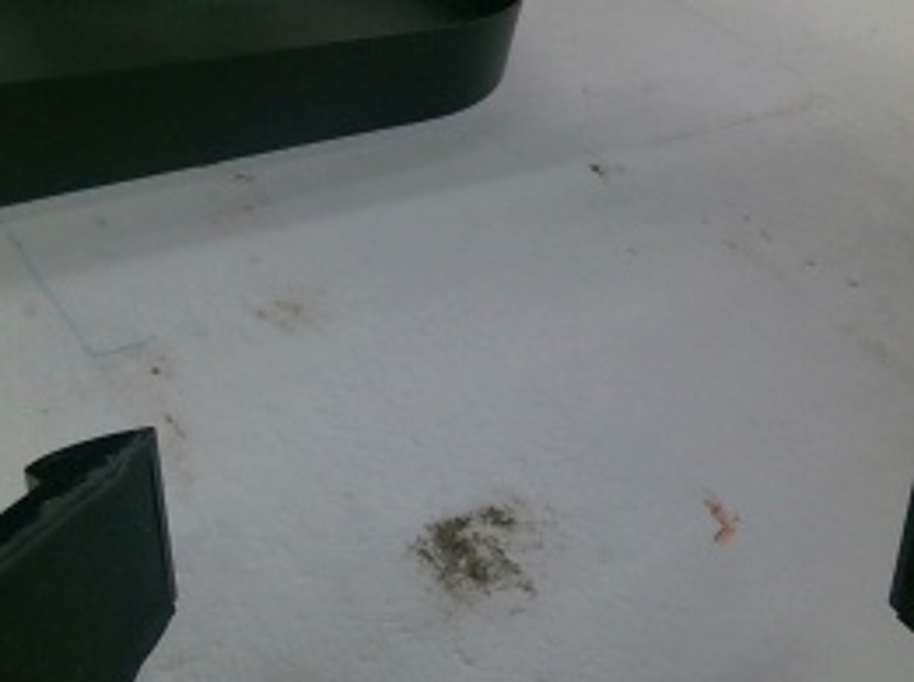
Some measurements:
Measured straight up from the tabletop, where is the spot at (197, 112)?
About 1.6 cm
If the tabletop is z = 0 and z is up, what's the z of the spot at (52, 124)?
About 1.9 cm
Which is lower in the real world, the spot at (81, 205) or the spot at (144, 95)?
The spot at (81, 205)
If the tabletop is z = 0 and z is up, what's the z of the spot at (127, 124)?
About 1.6 cm
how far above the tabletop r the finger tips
About 3.7 cm
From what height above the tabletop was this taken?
About 12.2 cm
